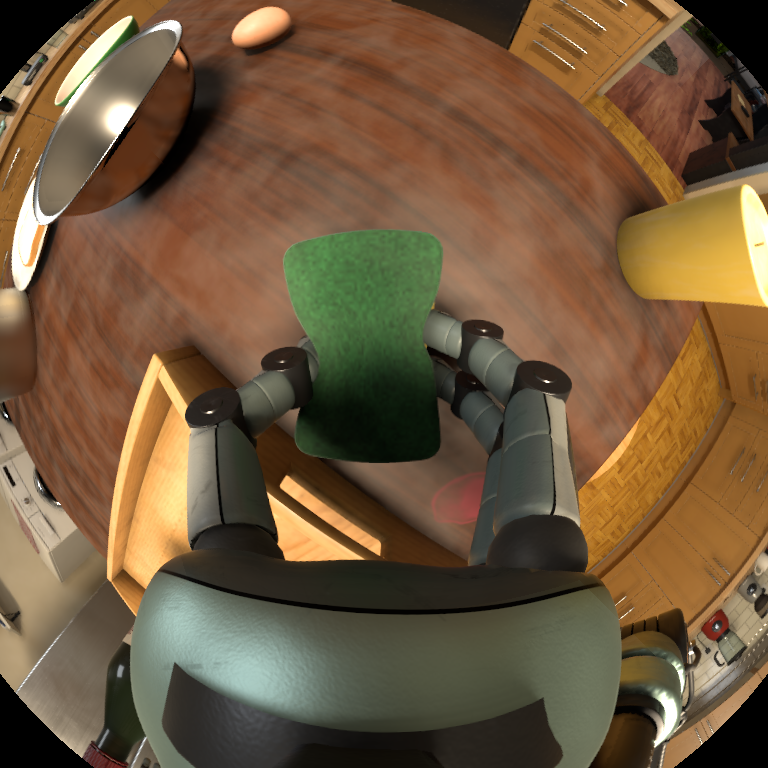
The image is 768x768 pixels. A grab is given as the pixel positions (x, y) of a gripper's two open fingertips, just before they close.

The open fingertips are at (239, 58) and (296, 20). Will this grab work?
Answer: Yes

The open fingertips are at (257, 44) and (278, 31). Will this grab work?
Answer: No

